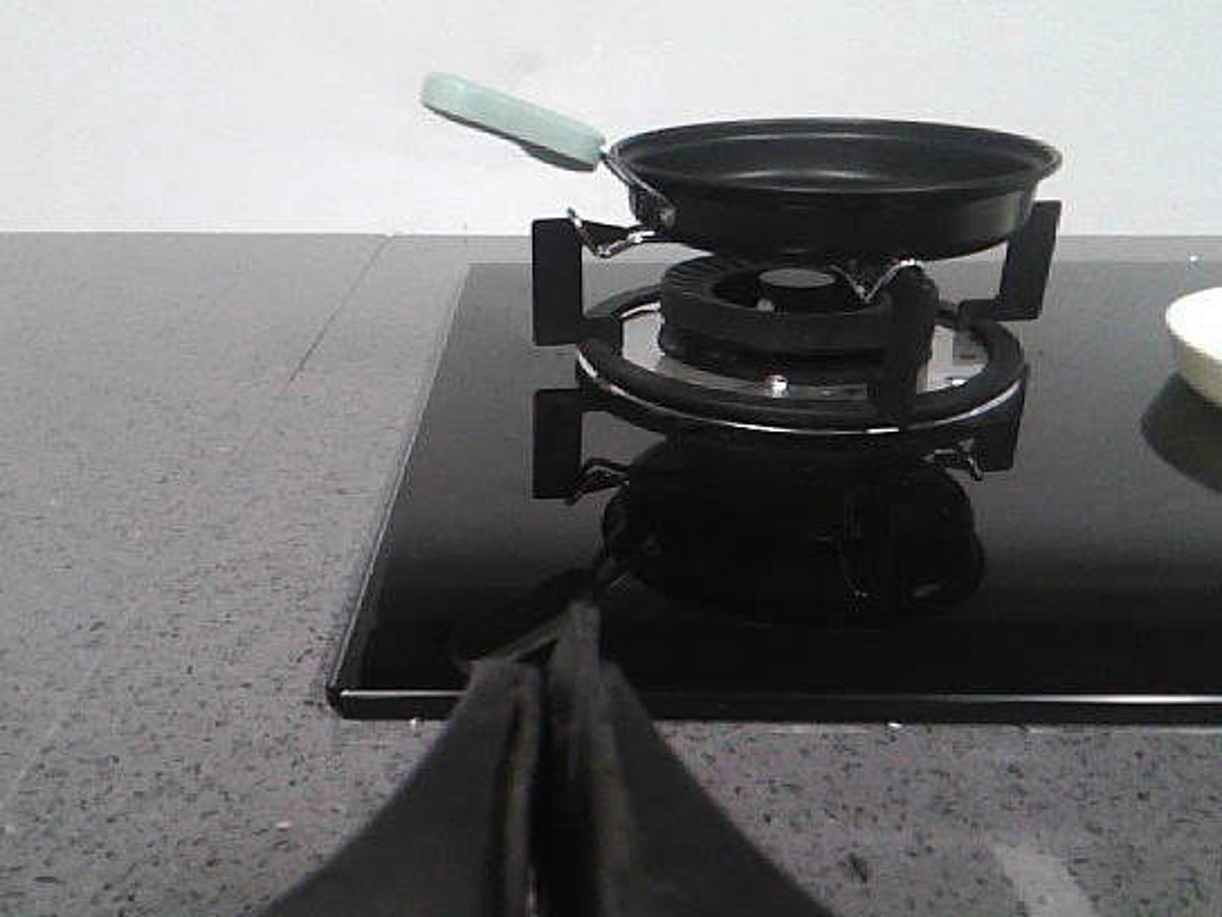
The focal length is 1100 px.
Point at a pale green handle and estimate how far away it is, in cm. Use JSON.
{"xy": [564, 140], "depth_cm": 37.1}
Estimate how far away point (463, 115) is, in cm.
36.1
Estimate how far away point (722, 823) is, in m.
0.086
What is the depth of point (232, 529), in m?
0.338
